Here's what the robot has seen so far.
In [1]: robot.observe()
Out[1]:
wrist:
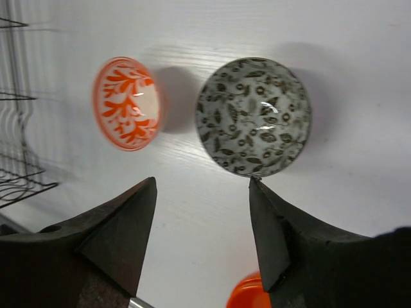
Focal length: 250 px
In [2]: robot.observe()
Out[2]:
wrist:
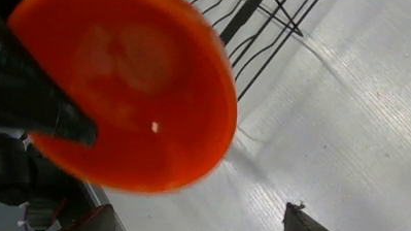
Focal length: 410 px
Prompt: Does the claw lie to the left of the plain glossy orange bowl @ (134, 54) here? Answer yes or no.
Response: no

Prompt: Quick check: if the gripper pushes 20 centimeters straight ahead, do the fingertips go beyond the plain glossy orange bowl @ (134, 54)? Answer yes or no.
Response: yes

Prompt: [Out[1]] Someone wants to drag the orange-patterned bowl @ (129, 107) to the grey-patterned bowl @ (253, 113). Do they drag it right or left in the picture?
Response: right

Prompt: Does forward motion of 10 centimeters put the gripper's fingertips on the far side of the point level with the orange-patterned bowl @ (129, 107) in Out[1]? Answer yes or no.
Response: no

